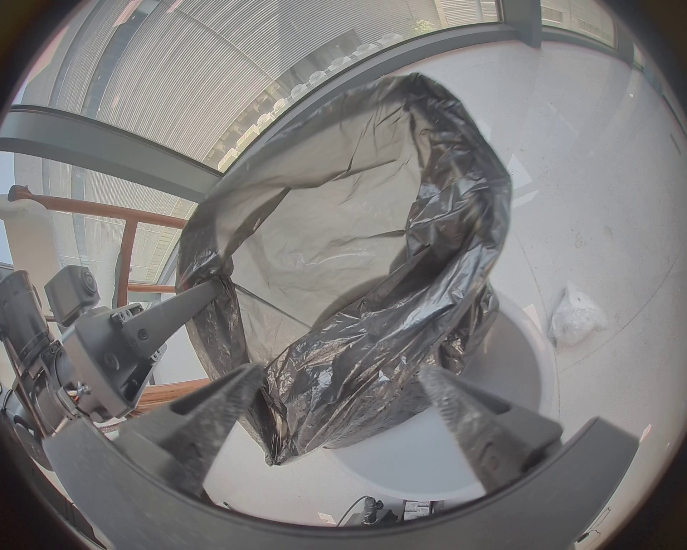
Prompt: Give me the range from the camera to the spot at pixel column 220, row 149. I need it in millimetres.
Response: 599 mm

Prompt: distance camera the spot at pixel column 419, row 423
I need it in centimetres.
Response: 20.6 cm

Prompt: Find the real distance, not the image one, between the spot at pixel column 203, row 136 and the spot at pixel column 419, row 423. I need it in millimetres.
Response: 1036 mm

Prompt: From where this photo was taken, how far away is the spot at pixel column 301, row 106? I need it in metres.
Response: 0.499 m

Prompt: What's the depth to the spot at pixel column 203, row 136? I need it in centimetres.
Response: 51.2 cm

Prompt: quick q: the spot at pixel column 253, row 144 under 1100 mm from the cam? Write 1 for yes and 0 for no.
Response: 1

